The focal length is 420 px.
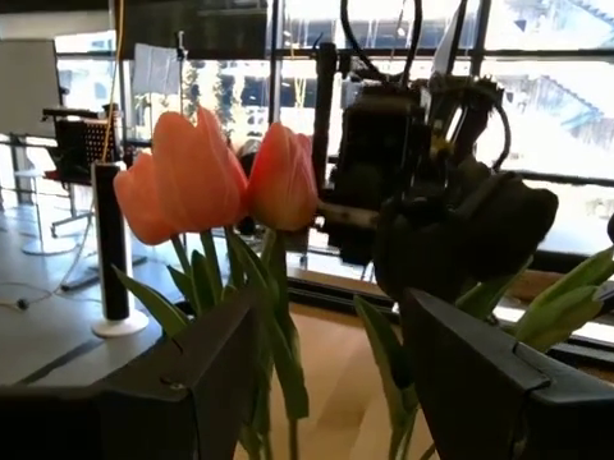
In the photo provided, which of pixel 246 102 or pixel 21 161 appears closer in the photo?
pixel 246 102

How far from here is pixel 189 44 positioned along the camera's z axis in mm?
3269

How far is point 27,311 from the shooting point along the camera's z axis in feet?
7.895

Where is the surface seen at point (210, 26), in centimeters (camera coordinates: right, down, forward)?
(-75.3, -158.5, 319.6)

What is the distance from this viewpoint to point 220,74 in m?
3.314

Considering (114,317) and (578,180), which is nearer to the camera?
(114,317)

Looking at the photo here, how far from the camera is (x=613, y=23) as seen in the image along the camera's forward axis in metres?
2.754

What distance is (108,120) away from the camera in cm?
227.6

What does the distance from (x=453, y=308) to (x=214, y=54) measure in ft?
11.718

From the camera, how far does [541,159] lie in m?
3.074

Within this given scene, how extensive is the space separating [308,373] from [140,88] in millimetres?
3185

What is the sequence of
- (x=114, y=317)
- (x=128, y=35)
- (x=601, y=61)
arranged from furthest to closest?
(x=128, y=35) > (x=601, y=61) > (x=114, y=317)

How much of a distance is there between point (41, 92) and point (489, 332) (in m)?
4.109

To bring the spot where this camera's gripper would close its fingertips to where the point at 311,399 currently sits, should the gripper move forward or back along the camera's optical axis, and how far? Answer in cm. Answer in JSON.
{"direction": "forward", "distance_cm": 44.5}

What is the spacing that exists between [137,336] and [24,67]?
8.462 ft

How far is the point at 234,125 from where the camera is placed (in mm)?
3403

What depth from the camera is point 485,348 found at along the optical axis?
2.79 inches

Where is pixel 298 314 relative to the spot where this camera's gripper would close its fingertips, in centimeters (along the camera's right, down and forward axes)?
(-2.4, 14.3, 68.3)

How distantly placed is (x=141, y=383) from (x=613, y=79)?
11.970 ft

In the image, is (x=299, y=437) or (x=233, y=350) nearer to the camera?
(x=233, y=350)

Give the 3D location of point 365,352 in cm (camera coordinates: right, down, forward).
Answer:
(9.5, 20.1, 68.0)

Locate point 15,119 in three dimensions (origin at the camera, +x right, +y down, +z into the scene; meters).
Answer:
(-2.481, -0.943, 3.432)

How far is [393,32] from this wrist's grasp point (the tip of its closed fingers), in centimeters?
308.1

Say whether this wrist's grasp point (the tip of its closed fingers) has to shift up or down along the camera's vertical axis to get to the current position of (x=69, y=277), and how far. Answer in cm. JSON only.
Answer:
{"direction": "down", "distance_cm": 32.3}

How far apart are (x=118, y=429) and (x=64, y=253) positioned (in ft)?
12.614

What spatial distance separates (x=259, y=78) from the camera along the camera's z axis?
3.263 m

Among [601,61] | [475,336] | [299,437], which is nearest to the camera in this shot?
[475,336]
